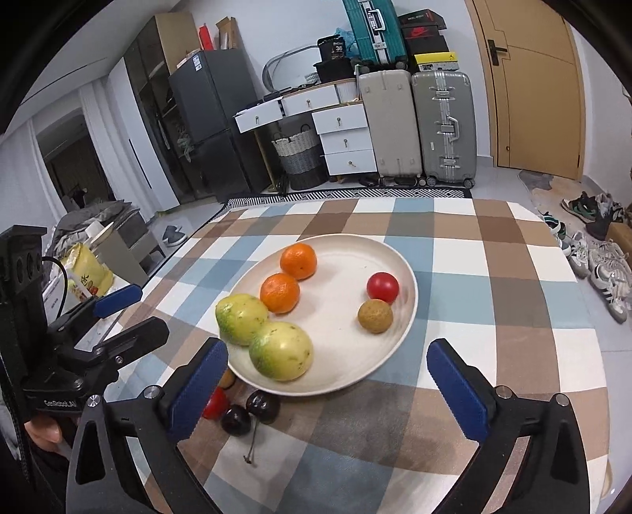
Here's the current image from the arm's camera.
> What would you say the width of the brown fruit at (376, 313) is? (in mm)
Approximately 29 mm
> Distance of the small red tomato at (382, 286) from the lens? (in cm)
Approximately 20.6 cm
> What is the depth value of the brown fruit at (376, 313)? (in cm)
Approximately 18.9 cm
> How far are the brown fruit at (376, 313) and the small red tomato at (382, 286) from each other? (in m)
Approximately 0.028 m
